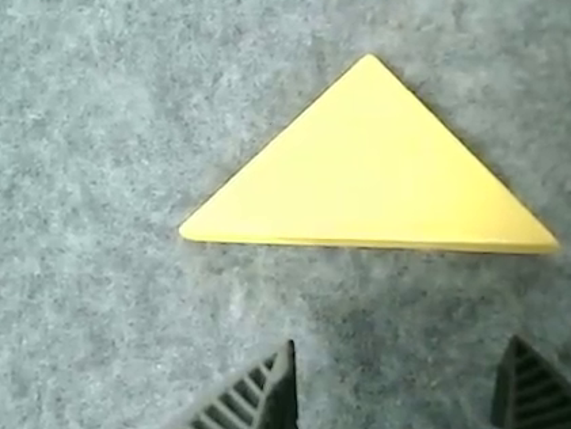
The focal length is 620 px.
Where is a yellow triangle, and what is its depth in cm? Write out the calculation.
Position in the image: (365, 173)
Edge pixels: (368, 245), (375, 56)
Apparent span = sqrt((375 - 368)^2 + (245 - 56)^2) = 189 px
True span ≈ 4.4 cm
Distance from the camera = focal length * true span / apparent span = 620 * 4.4 / 189 = 14.4 cm
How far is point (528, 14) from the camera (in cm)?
13.8
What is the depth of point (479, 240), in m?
0.128
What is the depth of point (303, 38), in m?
0.151
